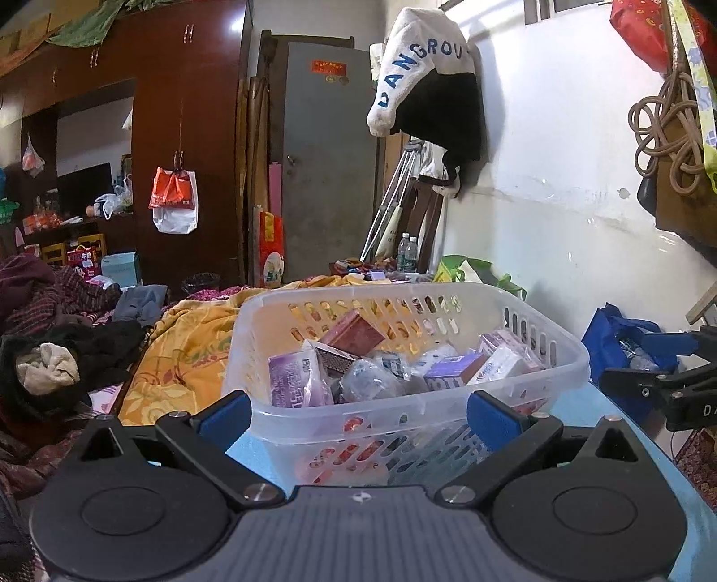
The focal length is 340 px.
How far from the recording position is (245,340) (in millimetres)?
256

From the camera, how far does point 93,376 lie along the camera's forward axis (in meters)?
0.728

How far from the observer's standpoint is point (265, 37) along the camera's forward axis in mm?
1951

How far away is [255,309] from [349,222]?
8.121 feet

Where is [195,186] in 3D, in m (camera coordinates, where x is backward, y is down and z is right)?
(-1.922, -0.879, -1.090)

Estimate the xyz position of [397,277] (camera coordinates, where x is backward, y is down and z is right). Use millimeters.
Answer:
(-1503, -183, 179)

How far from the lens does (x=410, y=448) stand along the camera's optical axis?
0.745ft

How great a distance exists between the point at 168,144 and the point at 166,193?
353 millimetres

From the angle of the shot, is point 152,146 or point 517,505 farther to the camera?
point 152,146

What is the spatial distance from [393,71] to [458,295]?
1.001 meters

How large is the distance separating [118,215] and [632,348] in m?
2.812

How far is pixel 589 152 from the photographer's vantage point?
67.8 centimetres

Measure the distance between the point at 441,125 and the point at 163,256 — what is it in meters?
2.001

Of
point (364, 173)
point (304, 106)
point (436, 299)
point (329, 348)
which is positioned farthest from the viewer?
point (364, 173)

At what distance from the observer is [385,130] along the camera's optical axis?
106.1 cm

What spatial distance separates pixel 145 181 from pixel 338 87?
1.599 m

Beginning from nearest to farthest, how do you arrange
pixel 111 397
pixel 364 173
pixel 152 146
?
pixel 111 397 → pixel 152 146 → pixel 364 173

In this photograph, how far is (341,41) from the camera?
6.757ft

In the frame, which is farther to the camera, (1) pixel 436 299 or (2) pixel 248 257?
(2) pixel 248 257

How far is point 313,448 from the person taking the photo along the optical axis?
205 millimetres

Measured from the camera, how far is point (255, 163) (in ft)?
7.420

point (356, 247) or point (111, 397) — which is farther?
point (356, 247)

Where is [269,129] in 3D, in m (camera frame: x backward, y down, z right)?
(-2.278, -1.490, -0.698)
